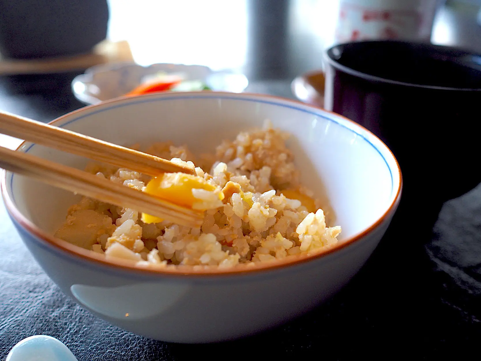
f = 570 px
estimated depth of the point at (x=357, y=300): 17.7 cm
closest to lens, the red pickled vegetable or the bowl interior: the bowl interior
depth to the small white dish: 32.2 cm
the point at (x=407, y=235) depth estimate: 19.9 cm
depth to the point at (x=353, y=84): 18.9 cm
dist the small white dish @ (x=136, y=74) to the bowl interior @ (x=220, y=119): 13.5 cm
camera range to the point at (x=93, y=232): 16.6 cm
